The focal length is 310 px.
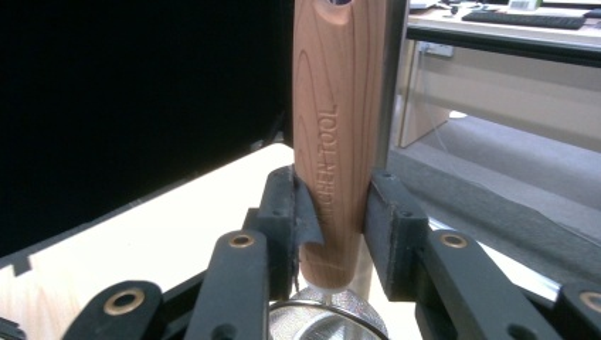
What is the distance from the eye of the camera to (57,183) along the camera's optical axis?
540 mm

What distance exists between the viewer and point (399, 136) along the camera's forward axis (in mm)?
2005

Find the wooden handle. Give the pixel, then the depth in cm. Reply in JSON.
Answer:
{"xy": [336, 135], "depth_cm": 8.3}

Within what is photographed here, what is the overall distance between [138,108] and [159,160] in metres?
0.124

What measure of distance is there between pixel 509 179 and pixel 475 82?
63.5 cm

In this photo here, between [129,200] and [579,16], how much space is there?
75.45 inches

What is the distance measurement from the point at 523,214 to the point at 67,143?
186.1 cm

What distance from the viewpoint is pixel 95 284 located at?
451 millimetres

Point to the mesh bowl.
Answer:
[326,319]

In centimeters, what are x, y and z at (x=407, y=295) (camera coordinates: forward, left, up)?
(7.9, -2.8, -3.2)

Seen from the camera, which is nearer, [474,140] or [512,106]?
[512,106]

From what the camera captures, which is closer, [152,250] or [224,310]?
[224,310]

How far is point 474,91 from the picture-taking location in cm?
157.8

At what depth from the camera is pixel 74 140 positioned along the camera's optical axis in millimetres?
533

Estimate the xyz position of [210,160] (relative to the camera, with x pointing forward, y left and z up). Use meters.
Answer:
(0.765, 0.222, 0.022)

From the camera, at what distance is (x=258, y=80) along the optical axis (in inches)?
30.59

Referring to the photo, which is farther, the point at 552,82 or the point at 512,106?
the point at 512,106

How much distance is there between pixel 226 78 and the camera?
706 millimetres

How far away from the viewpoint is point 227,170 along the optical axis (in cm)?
67.2
